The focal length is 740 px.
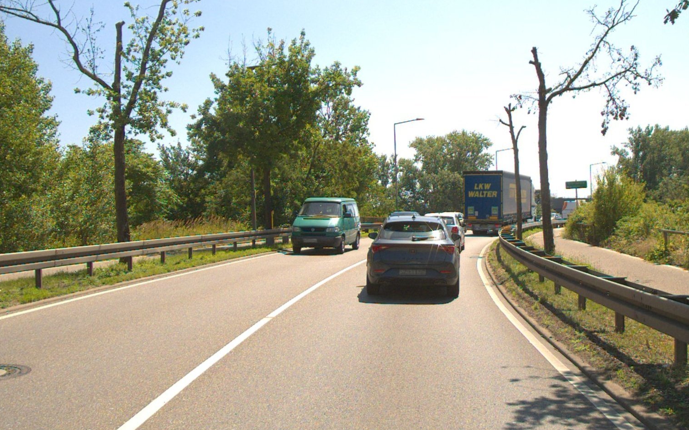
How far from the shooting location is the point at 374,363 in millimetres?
7537

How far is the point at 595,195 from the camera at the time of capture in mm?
27784

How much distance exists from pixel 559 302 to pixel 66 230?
67.2ft

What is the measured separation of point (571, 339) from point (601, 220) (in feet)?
66.5

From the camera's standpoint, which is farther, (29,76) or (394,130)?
(394,130)

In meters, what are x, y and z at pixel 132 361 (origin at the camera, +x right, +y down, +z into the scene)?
(-2.14, 1.41, 7.58)

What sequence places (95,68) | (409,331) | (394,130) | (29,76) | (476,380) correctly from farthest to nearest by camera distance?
1. (394,130)
2. (29,76)
3. (95,68)
4. (409,331)
5. (476,380)

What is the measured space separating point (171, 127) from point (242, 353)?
38.3 ft

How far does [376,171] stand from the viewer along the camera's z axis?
53.2 metres

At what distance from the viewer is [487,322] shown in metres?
10.5

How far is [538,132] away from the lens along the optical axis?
17844 millimetres

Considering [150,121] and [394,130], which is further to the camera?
[394,130]

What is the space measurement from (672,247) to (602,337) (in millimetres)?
11254

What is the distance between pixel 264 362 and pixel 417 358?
1.59m

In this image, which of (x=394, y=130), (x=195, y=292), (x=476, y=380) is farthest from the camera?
(x=394, y=130)

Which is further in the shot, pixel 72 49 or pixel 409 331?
pixel 72 49

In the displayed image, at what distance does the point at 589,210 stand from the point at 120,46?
65.9 feet

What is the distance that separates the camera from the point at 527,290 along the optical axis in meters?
13.3

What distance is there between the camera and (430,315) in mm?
10944

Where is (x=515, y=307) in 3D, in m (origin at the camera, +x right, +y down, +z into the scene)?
(2.82, 1.45, 12.05)

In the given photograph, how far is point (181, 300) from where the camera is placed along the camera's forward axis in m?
12.8

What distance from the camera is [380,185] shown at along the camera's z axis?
60218 mm

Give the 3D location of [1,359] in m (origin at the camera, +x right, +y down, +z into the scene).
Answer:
(-3.50, 1.41, 7.75)
